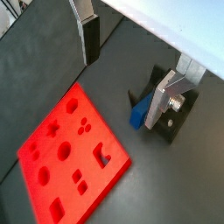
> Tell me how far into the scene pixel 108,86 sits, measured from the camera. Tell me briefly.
Pixel 108,86 has a depth from the camera of 432 mm.
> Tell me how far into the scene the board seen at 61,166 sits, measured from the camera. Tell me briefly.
The board seen at 61,166 has a depth from the camera of 338 mm.
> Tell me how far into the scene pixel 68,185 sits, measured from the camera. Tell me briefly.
Pixel 68,185 has a depth from the camera of 318 mm.
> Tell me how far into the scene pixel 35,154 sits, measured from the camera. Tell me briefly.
Pixel 35,154 has a depth from the camera of 376 mm.
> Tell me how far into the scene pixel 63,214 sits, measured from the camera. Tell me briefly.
Pixel 63,214 has a depth from the camera of 329 mm.
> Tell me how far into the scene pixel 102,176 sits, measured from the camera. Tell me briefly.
Pixel 102,176 has a depth from the camera of 302 mm.
